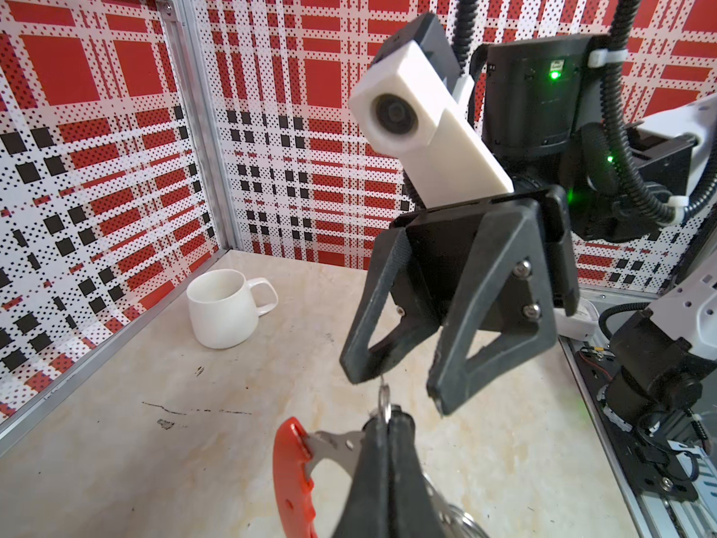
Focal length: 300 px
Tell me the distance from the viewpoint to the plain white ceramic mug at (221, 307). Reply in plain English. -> The image puts the plain white ceramic mug at (221, 307) at a depth of 458 millimeters.
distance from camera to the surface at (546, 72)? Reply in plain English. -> The range from the camera to the surface at (546, 72) is 161 millimeters.
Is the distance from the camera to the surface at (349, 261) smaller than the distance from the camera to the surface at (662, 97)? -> no
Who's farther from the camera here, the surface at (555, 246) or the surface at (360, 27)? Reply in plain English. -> Of the surface at (555, 246) and the surface at (360, 27), the more remote from the camera is the surface at (360, 27).
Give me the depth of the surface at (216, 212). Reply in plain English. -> From the lens, the surface at (216, 212) is about 732 millimeters away.
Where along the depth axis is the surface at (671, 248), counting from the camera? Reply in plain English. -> From where the picture was taken, the surface at (671, 248) is about 554 millimeters away.
